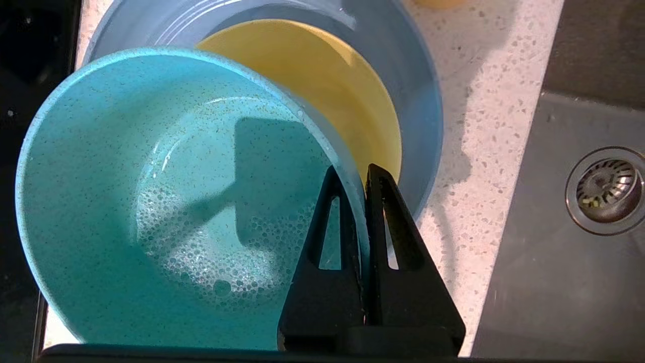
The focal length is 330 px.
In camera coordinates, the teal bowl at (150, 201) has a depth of 6 in.
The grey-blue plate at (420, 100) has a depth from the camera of 8 in.
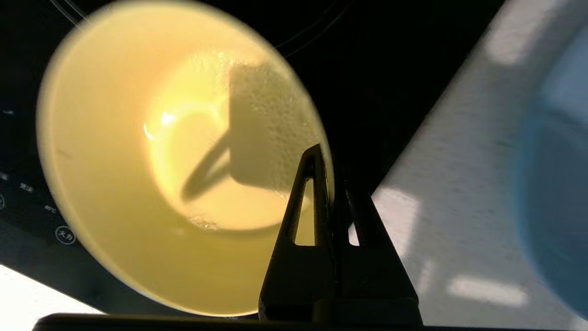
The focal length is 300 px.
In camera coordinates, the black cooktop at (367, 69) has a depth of 6 in.
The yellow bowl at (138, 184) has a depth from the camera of 6 in.
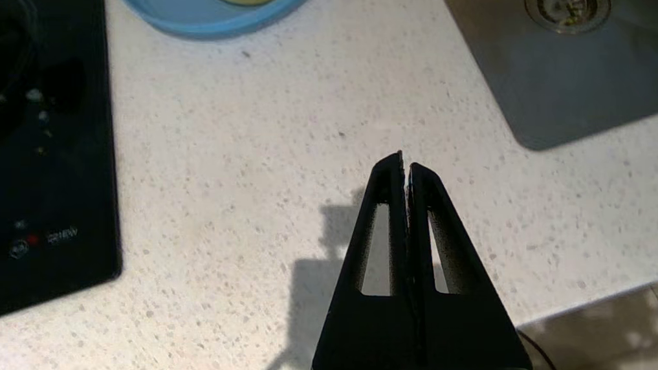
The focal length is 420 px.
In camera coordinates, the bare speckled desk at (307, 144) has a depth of 12 in.
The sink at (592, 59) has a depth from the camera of 22 in.
